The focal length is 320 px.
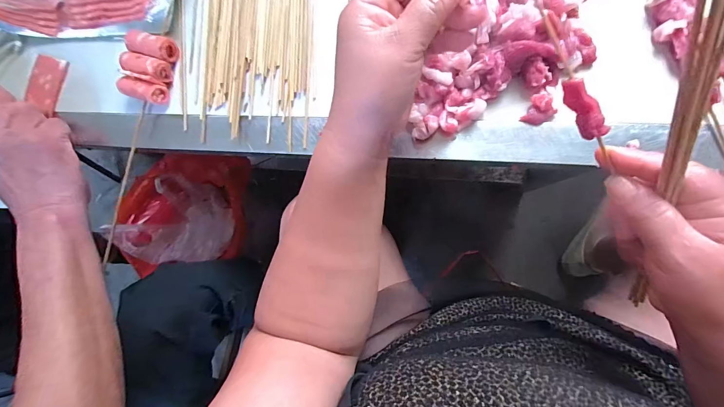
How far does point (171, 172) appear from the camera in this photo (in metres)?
0.587

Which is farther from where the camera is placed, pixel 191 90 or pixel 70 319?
pixel 191 90

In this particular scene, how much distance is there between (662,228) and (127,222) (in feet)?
2.380

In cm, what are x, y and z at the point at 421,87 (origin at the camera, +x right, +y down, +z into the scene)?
(5.3, -10.3, 28.6)

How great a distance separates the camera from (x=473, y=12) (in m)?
0.212

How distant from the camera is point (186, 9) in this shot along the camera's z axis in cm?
34.1

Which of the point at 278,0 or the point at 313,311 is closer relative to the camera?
the point at 313,311

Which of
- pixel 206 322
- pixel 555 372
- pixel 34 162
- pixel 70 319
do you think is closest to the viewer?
pixel 555 372

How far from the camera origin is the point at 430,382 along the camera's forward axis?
0.727 feet

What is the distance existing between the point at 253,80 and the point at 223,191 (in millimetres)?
345

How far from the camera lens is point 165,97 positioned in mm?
340

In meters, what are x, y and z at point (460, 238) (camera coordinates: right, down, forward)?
(0.244, 0.087, 0.797)

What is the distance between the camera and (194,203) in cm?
60.2

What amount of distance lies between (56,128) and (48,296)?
174 mm

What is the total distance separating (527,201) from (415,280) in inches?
12.92

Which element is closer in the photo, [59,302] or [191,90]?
[59,302]

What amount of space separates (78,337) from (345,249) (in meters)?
0.242

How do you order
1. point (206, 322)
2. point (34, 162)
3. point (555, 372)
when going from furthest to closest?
point (206, 322) > point (34, 162) > point (555, 372)

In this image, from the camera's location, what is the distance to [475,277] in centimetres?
78.7

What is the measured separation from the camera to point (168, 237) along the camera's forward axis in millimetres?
586

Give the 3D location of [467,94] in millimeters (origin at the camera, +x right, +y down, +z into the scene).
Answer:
(94, -97, 286)

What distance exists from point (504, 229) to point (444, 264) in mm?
170

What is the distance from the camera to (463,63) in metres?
0.274
